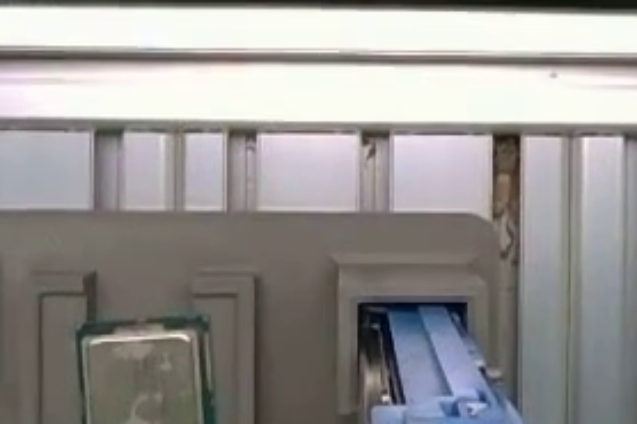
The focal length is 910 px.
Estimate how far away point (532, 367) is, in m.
0.276
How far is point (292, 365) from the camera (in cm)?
26.4
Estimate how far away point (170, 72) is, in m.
0.273
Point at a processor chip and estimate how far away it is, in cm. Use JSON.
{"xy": [143, 367], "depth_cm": 25.1}
